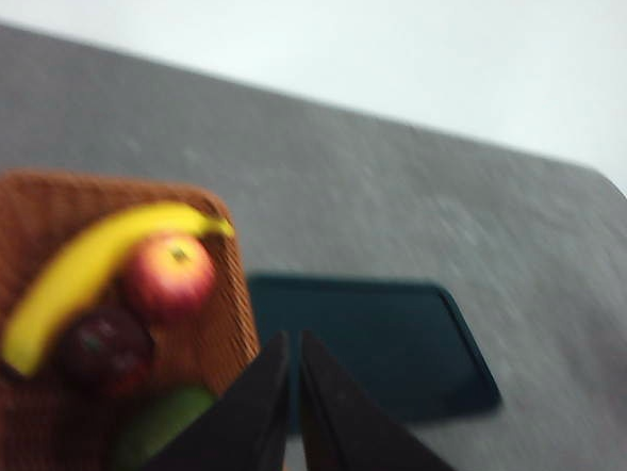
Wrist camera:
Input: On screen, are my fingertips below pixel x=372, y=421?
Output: no
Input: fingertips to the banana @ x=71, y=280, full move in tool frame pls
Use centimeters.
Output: 16.2 to the left, 8.8 down and 21.1 forward
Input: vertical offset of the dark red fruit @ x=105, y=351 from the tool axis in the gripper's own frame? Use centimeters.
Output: 11.3 down
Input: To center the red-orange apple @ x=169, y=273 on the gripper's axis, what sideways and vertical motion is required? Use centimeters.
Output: 9.5 to the left and 8.9 down
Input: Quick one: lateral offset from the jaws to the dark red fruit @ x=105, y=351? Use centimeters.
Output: 12.2 to the left
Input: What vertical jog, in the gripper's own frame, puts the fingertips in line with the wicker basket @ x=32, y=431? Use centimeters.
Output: 16.6 down
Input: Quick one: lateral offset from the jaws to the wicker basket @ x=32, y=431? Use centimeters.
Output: 17.3 to the left
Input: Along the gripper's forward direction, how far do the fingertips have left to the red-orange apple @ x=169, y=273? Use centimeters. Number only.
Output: 22.5
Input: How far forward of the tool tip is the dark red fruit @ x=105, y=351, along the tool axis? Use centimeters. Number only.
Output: 16.0
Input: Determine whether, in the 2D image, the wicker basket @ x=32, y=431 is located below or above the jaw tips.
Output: below
